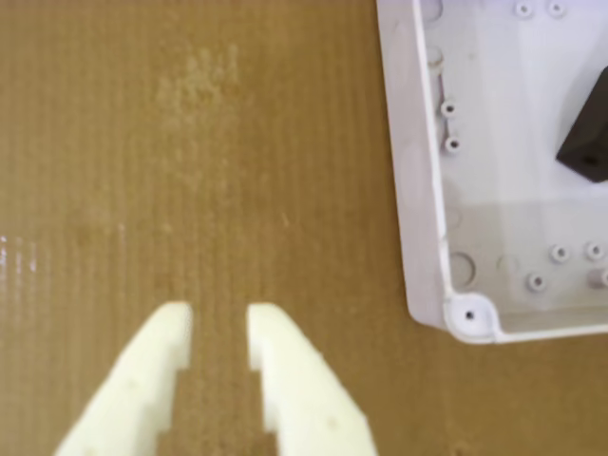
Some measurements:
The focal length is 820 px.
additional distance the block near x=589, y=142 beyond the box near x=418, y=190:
1.2 inches.
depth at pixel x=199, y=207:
9.3 inches.
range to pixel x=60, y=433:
8.7 inches.
